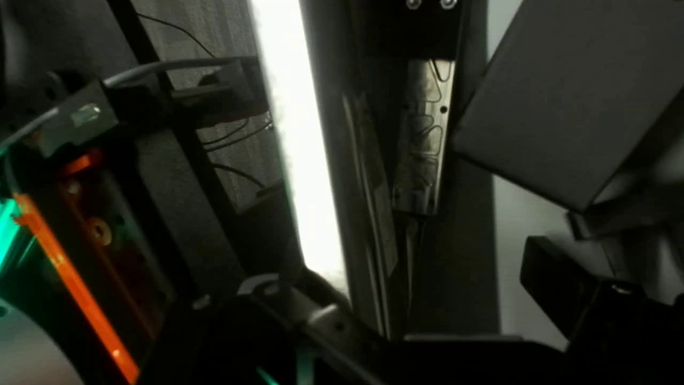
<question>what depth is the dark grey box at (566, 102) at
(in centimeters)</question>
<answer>10.8 cm or so.</answer>
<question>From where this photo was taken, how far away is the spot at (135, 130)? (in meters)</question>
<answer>Roughly 0.182 m.</answer>
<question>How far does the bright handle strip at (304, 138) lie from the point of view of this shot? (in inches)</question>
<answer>I'd estimate 4.6 in.</answer>
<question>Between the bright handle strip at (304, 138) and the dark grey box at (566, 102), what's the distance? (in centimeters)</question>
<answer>7.4 cm</answer>
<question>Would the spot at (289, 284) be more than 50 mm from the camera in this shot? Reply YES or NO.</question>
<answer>YES</answer>
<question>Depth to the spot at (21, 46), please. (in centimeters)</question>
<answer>I'd estimate 22.0 cm.</answer>
